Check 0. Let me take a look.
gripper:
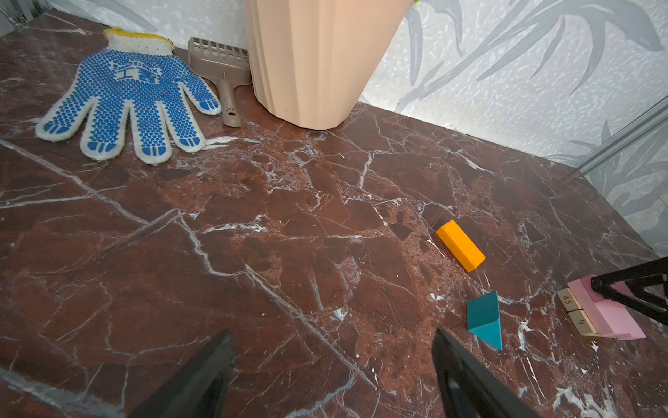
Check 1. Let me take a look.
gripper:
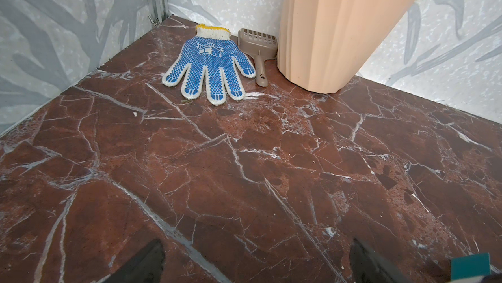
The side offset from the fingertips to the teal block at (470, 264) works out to 23.1 cm to the right.
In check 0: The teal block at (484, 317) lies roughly 20.6 cm from the fingertips.
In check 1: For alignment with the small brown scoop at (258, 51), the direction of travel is right.
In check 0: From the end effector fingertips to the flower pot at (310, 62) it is 26.0 cm.
